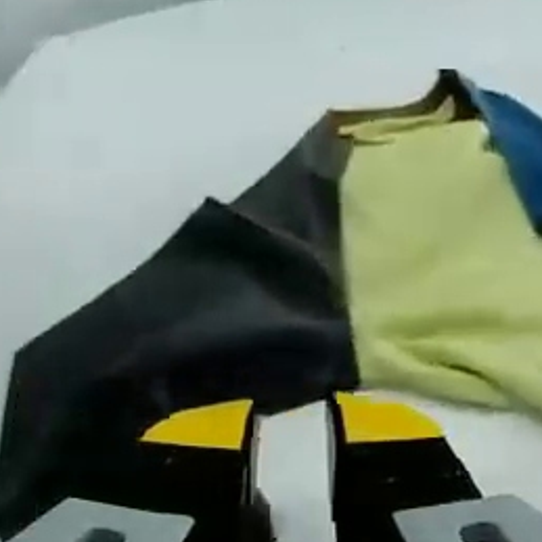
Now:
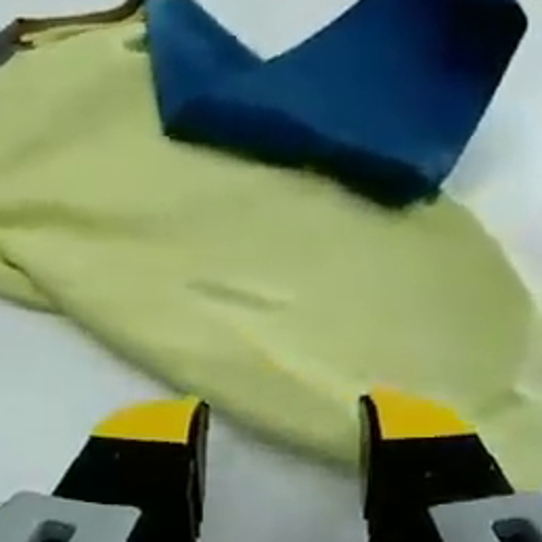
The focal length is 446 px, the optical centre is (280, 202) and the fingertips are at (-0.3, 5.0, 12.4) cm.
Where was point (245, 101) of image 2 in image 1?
out of view
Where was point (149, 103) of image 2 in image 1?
[515, 205]
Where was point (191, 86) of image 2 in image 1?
out of view
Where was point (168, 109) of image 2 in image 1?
[537, 213]
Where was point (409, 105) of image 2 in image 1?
out of view
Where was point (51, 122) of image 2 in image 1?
[428, 223]
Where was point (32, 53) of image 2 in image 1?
[373, 149]
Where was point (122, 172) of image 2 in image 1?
[520, 273]
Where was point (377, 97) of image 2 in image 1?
out of view
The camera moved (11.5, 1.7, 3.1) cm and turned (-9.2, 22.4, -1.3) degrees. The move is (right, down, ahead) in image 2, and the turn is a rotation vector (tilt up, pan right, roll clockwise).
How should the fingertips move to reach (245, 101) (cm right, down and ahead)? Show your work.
Match in image 1: out of view, so can't triangulate
Depth ≈ 23.0 cm
Right of the camera = (x - centre x) × depth / focal length = (245 - 280) × 23.0 / 446 = -1.8 cm
Down from the camera = (y - centre y) × depth / focal length = (101 - 202) × 23.0 / 446 = -5.2 cm
From the fingertips = (right, down, depth) - fingertips = (-1.8, -5.2, 23.0) - (-0.3, 5.0, 12.4) = (-1.5, -10.2, 10.6) cm
Between the fingers? no
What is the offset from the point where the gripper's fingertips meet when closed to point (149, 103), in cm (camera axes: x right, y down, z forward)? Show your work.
Match in image 1: (515, 205)
Lens distortion: too large to triangulate
Depth ≈ 24.3 cm
Right of the camera ≈ -7.5 cm
Down from the camera ≈ -5.7 cm
From the fingertips = (right, down, depth) - fingertips = (-7.5, -5.7, 24.3) - (-0.3, 5.0, 12.4) = (-7.2, -10.7, 11.9) cm
Between the fingers? no
